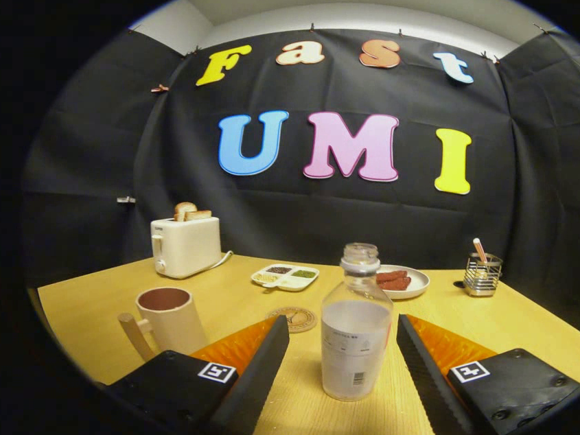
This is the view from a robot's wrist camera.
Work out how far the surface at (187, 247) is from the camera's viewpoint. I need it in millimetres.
Close to 565 millimetres.
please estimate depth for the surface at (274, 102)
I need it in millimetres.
About 842 millimetres.
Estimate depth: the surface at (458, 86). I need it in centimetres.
About 61.4 centimetres.
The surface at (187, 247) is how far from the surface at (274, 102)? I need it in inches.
~28.4 inches
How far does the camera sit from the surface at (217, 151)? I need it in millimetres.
Somewhere near 920 millimetres.
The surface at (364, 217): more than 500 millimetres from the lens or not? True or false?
true
